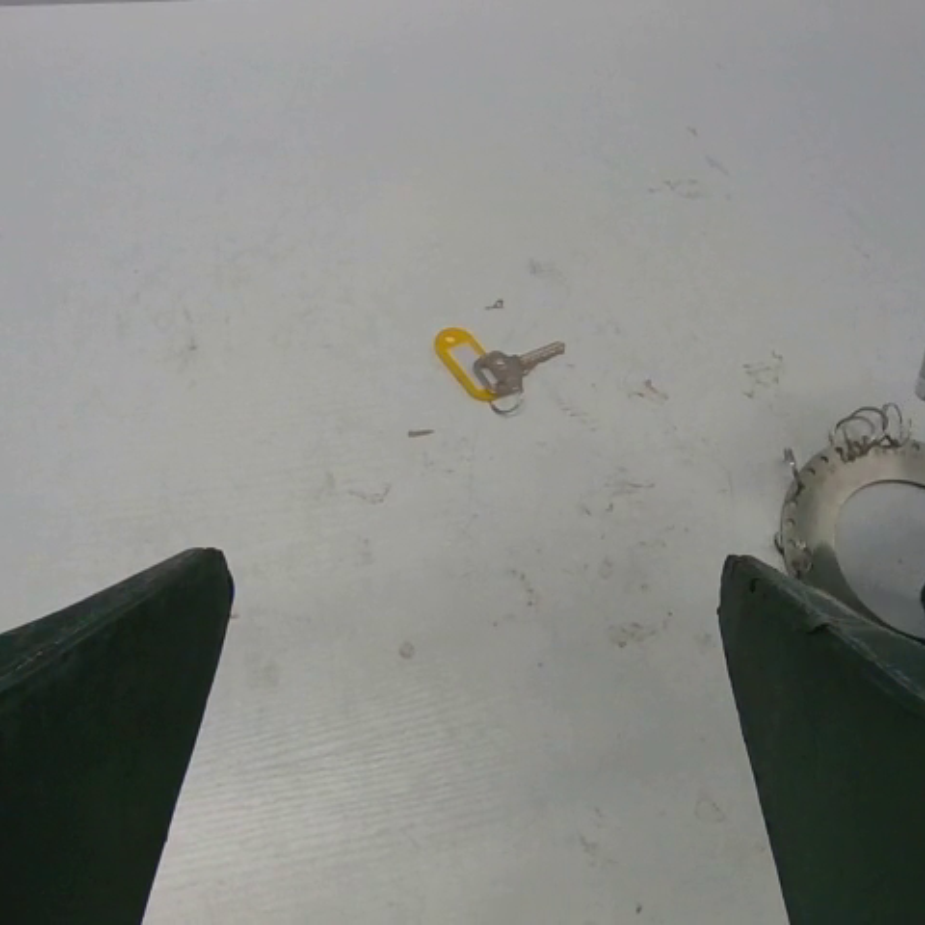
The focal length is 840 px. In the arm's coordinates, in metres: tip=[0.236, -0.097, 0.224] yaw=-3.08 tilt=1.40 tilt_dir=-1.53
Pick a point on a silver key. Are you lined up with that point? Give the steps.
Silver key: pixel (502, 367)
Where the gripper would land if lowered straight down: (418, 773)
Error right in the image ≈ 0.032 m
Error up in the image ≈ 0.204 m
Image right, in the arm's axes = (cos(yaw), sin(yaw)) = (cos(-3.08), sin(-3.08)) = (-0.998, -0.062)
Image up, in the arm's axes = (-sin(yaw), cos(yaw)) = (0.062, -0.998)
Move = error right * image right + error up * image up = 0.032 * (-0.998, -0.062) + 0.204 * (0.062, -0.998) = (-0.019, -0.206) m
Target = tip + move = (0.236, -0.097) + (-0.019, -0.206) = (0.217, -0.303) m
Distance to move = sqrt((-0.019)^2 + (-0.206)^2) = 0.207 m
Lined up (within 0.02 m)? 0.207 >= 0.02, so no
